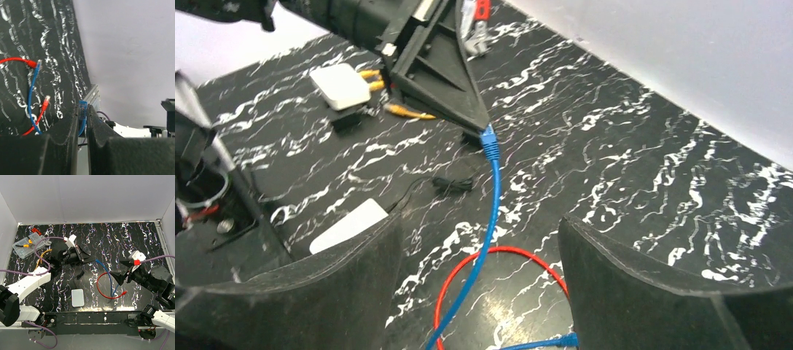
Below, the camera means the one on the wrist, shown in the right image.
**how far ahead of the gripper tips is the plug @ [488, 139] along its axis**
11.4 cm.

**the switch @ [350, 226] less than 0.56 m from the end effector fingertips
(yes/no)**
Yes.

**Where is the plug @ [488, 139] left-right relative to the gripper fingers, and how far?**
Right 1.3 cm.

